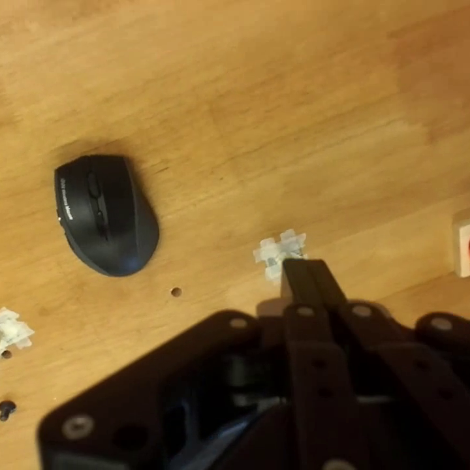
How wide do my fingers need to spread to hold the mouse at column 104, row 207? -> I'd put it at 6.5cm.
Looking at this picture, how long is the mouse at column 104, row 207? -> I make the mouse at column 104, row 207 about 9.8cm.
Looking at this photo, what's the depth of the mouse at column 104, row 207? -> I'd say 34.6cm.
